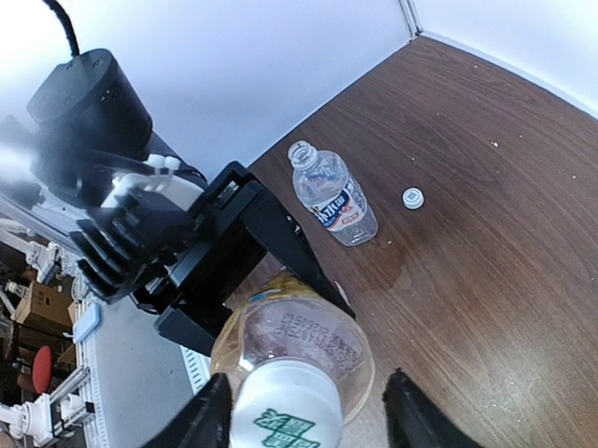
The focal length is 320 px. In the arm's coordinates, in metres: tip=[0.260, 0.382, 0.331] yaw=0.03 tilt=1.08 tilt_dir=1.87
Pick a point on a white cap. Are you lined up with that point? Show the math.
White cap: at (287, 403)
Spot straight below the gripper: (308, 391)
Offset right in the image ≈ 0.007 m (as if seen from straight overhead; perspective puts the point's pixel left of the landing spot)
Offset up in the image ≈ -0.005 m
Image right, in the arm's axes = (cos(yaw), sin(yaw)) = (cos(0.03), sin(0.03)) = (1.000, 0.030)
Image up, in the arm's axes = (-sin(yaw), cos(yaw)) = (-0.030, 1.000)
Move = offset right × image right + offset up × image up = 0.007 × (1.000, 0.030) + (-0.005) × (-0.030, 1.000) = (0.007, -0.005) m
New position = tip + move = (0.260, 0.382) + (0.007, -0.005) = (0.267, 0.377) m
Distance to move = √(0.007² + (-0.005)²) = 0.009 m
Lined up (within 0.02 m)? 0.009 < 0.02, so yes
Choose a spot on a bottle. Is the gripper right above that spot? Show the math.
Bottle: at (327, 189)
Spot straight below the gripper: (308, 391)
Offset right in the image ≈ -0.055 m (as if seen from straight overhead; perspective puts the point's pixel right of the landing spot)
Offset up in the image ≈ 0.229 m
Image right, in the arm's axes = (cos(yaw), sin(yaw)) = (cos(0.03), sin(0.03)) = (1.000, 0.030)
Image up, in the arm's axes = (-sin(yaw), cos(yaw)) = (-0.030, 1.000)
Move = offset right × image right + offset up × image up = -0.055 × (1.000, 0.030) + 0.229 × (-0.030, 1.000) = (-0.062, 0.227) m
New position = tip + move = (0.260, 0.382) + (-0.062, 0.227) = (0.198, 0.609) m
Distance to move = √((-0.062)² + 0.227²) = 0.235 m
Lined up (within 0.02 m)? 0.235 ≥ 0.02, so no
